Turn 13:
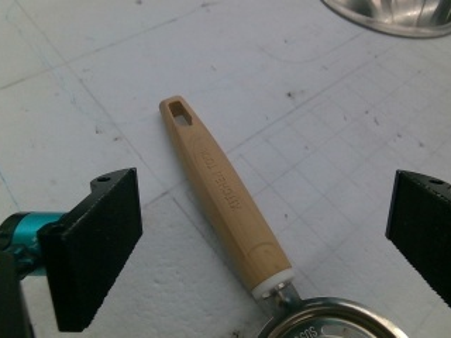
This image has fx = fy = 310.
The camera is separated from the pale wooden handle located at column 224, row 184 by 5.8 inches.
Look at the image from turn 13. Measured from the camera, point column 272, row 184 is 6.6 inches away.
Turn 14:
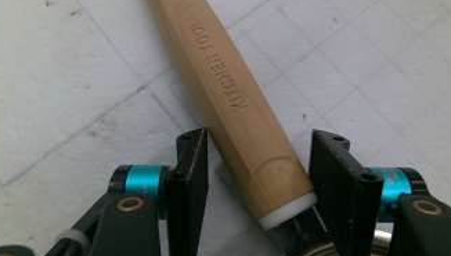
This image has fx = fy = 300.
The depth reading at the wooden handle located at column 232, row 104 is 3.8 inches.
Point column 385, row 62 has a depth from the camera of 4.9 inches.
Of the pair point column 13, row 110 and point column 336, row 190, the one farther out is point column 13, row 110.
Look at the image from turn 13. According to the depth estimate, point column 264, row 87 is 8.2 inches from the camera.
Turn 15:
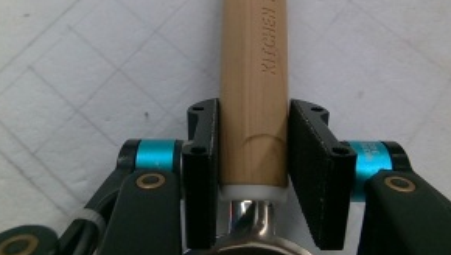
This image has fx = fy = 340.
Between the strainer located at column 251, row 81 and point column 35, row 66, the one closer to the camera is the strainer located at column 251, row 81.
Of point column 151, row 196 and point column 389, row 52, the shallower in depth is point column 151, row 196.
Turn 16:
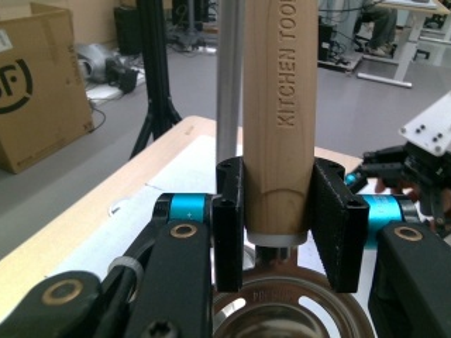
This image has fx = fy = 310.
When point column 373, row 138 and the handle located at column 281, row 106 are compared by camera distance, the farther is point column 373, row 138.
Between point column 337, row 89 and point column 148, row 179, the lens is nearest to point column 148, row 179.
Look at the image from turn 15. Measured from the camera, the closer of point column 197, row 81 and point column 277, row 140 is point column 277, row 140.
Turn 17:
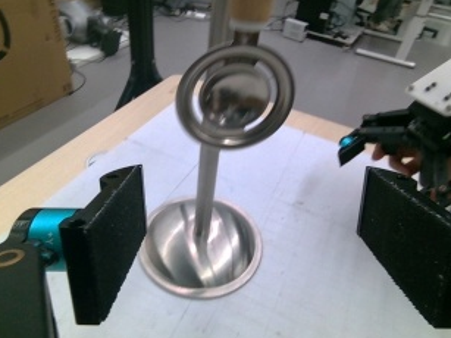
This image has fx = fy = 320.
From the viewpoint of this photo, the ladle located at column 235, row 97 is 7.5 inches away.
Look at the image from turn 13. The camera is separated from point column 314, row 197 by 6.5 inches.
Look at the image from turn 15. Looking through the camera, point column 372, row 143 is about 3.0 inches away.
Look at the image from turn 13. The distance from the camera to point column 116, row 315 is 5.1 inches.
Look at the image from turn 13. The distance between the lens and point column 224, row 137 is 7.3 inches.
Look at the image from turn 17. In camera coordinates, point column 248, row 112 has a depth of 7.7 inches.
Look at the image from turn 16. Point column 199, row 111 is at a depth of 84.2 inches.
